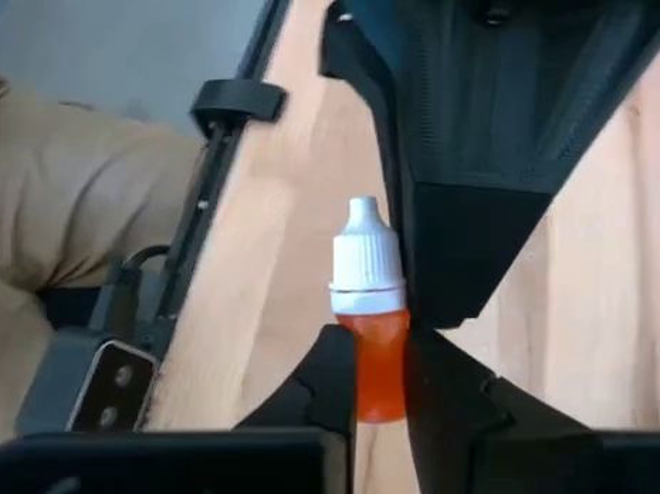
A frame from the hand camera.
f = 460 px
the white cap at (366, 286) size along longest axis:
1.0 in
the white cap at (366, 286) - width:
0.5 in
the white cap at (366, 286) depth from viewpoint:
3.7 in
